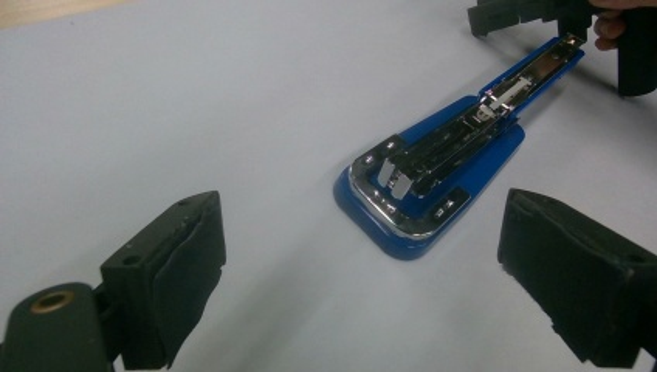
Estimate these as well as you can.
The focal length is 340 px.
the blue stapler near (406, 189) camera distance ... 14.2 cm
